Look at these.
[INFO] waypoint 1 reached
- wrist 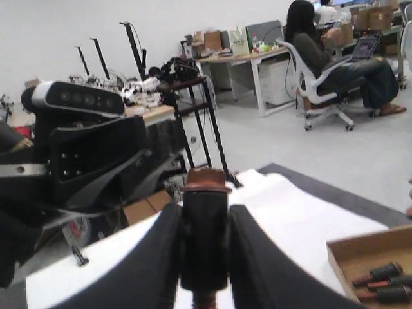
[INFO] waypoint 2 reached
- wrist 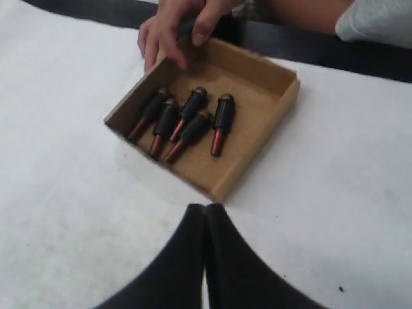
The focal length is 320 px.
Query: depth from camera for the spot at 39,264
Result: It's about 0.33 metres away.
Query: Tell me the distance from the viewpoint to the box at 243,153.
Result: Depth: 0.30 metres.
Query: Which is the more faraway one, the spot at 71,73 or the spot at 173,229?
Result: The spot at 71,73 is farther.
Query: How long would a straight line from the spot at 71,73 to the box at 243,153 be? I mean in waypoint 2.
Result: 0.31 metres or so.
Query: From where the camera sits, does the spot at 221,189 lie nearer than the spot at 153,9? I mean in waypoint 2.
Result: yep
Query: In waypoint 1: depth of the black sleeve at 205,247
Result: The depth is 0.11 metres.
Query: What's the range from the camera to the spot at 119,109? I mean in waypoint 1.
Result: It's about 0.30 metres away.
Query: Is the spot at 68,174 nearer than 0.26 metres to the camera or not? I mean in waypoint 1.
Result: yep
